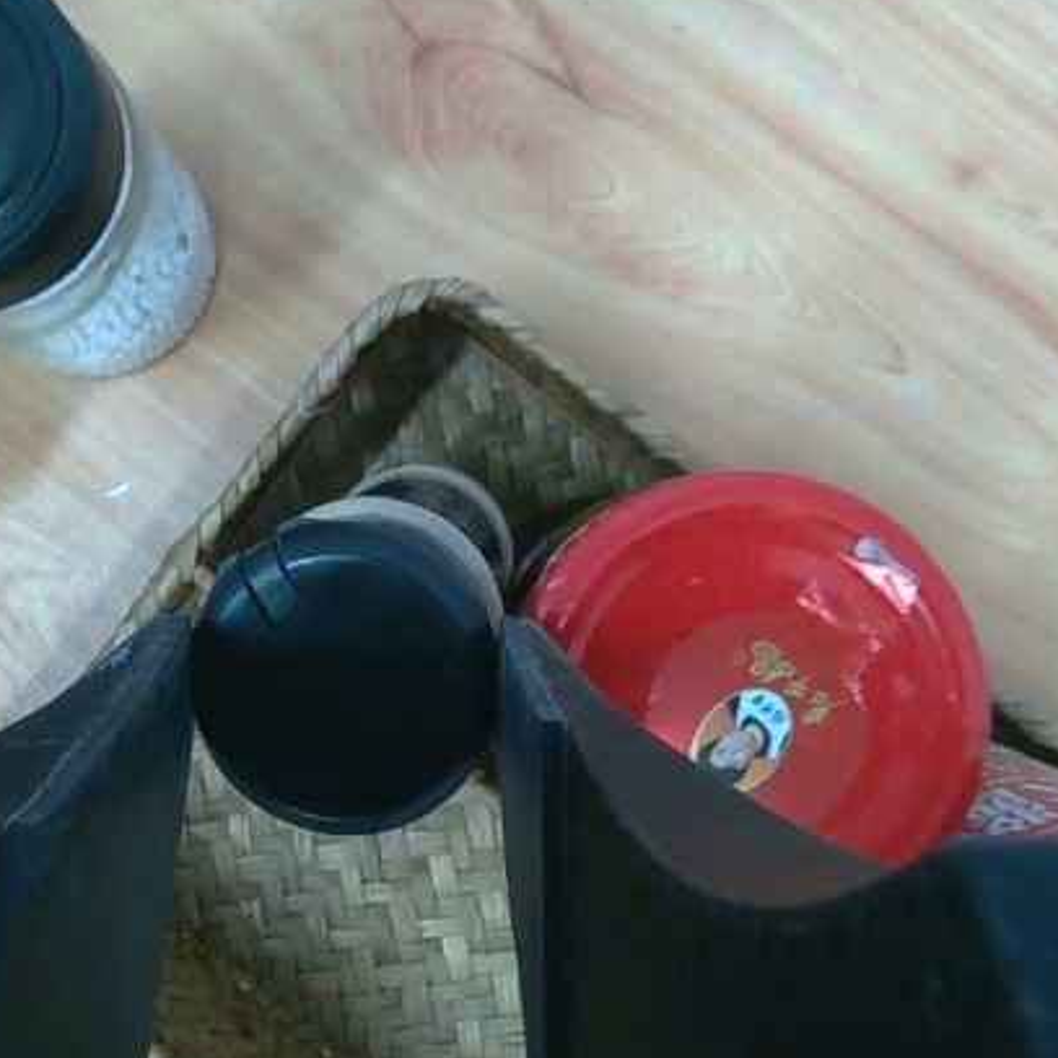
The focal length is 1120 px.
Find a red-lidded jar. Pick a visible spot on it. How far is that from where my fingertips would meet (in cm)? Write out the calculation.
Where the fingertips would meet: pixel (347, 643), depth ≈ 14.9 cm
Red-lidded jar: pixel (755, 613), depth ≈ 15.0 cm
Ahead = object depth - fingertip depth = 15.0 - 14.9 = 0.1 cm
Right of the fingertips ≈ 5.5 cm
Down from the fingertips ≈ -0.4 cm
Total distance = sqrt(ahead^2 + right^2 + down^2) = sqrt(0.1^2 + 5.5^2 + (-0.4)^2) = 5.5 cm
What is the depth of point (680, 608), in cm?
15.0
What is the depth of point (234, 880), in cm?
28.8
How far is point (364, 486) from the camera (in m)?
0.243
